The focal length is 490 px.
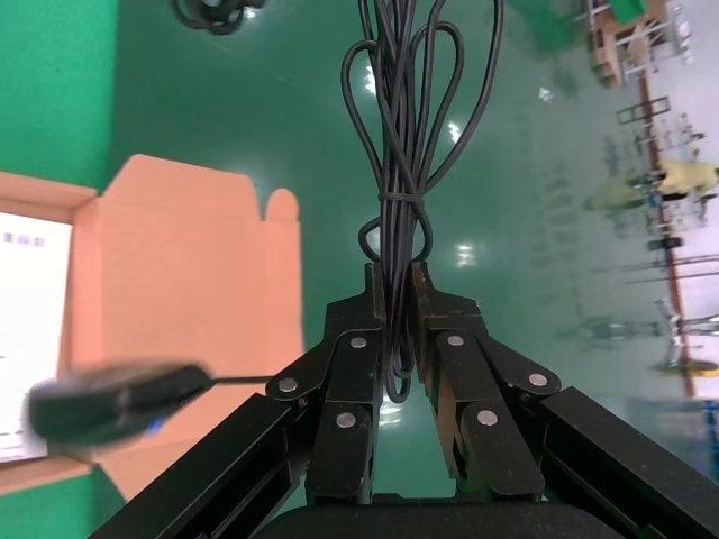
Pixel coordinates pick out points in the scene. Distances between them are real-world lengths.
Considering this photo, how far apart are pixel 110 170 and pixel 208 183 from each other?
0.331ft

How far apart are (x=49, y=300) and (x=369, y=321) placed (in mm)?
418

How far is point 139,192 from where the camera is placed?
0.493 metres

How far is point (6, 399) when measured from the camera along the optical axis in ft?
1.326

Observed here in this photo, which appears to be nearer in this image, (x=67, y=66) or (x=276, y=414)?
(x=276, y=414)

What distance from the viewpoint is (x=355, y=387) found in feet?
0.319

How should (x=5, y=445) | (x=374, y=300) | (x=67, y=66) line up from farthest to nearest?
1. (x=67, y=66)
2. (x=5, y=445)
3. (x=374, y=300)

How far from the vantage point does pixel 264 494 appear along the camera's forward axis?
8.8 centimetres

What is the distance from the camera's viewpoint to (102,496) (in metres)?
0.452

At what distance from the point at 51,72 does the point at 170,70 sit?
5.05 inches

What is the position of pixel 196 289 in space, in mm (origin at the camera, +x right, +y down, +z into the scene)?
(-171, 21, 515)

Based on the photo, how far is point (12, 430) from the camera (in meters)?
0.405

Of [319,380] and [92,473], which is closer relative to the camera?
[319,380]

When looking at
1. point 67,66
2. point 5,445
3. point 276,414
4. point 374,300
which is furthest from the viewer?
point 67,66

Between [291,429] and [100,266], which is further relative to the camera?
[100,266]

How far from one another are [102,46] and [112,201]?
0.166m

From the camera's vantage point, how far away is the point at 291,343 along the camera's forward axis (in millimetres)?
593

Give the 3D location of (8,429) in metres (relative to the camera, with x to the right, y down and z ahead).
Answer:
(-0.289, 0.132, 0.402)

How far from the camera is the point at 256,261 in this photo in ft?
1.899

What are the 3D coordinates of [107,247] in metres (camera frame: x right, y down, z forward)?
(-0.236, -0.020, 0.461)

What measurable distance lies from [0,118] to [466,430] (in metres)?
0.498

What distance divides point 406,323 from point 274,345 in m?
0.449

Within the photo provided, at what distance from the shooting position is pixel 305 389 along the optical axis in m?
0.100
